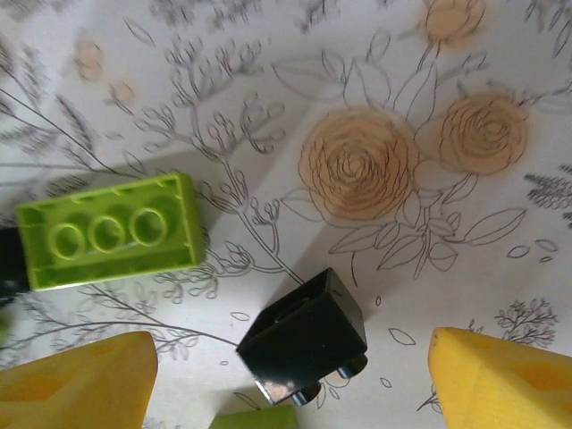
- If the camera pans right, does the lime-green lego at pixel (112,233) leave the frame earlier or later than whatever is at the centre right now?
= earlier
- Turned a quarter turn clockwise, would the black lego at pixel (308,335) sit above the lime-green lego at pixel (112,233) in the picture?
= no
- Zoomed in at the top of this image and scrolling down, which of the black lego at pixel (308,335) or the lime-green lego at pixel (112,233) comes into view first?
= the lime-green lego
